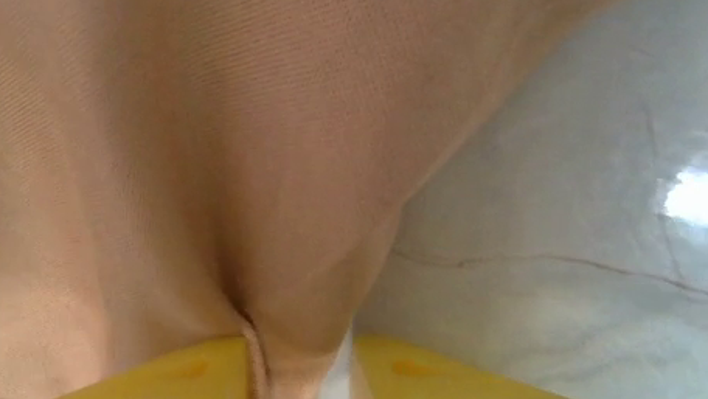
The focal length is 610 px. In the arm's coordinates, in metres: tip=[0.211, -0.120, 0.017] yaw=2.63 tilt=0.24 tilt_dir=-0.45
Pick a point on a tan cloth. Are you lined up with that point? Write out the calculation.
Tan cloth: at (194, 73)
Where the gripper would land: (299, 367)
Offset right in the picture ≈ -0.013 m
Offset up in the picture ≈ 0.048 m
Picture right, in the arm's axes = (cos(yaw), sin(yaw)) = (cos(2.63), sin(2.63)) = (-0.872, 0.490)
Picture up, in the arm's axes = (-sin(yaw), cos(yaw)) = (-0.490, -0.872)
Move = offset right × picture right + offset up × picture up = -0.013 × (-0.872, 0.490) + 0.048 × (-0.490, -0.872) = (-0.012, -0.048) m
Goal = tip + move = (0.211, -0.120) + (-0.012, -0.048) = (0.199, -0.168) m
Length of the move = √((-0.012)² + (-0.048)²) = 0.049 m
Lined up (within 0.02 m)? 0.049 ≥ 0.02, so no
